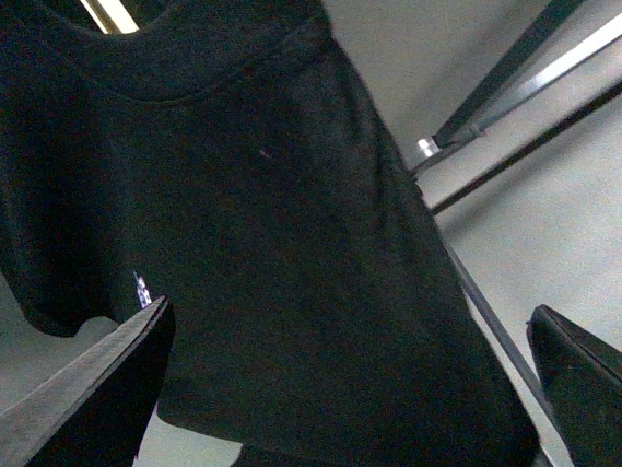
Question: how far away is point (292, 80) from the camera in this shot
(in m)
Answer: About 0.116 meters

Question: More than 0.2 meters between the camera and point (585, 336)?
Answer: Nope

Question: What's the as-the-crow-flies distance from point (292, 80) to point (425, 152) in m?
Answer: About 0.656 meters

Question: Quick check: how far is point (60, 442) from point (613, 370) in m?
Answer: About 0.091 meters

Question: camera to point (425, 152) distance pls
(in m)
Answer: About 0.734 meters

